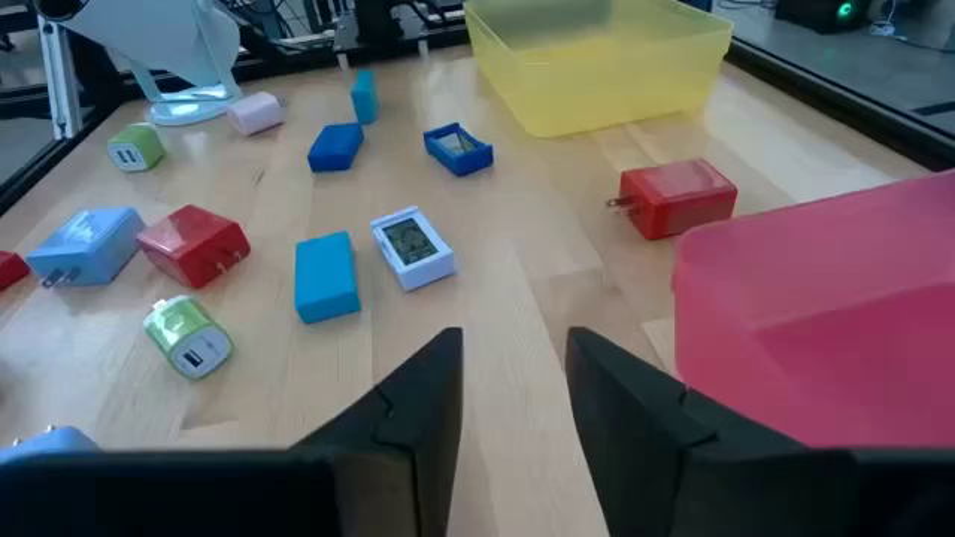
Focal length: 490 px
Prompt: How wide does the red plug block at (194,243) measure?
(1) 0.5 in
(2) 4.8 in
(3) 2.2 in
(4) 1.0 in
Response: (3)

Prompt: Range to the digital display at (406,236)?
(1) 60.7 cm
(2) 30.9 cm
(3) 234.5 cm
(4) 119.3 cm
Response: (2)

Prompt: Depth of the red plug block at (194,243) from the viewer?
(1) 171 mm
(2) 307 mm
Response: (2)

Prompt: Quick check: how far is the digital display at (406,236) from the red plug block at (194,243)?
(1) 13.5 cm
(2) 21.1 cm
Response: (1)

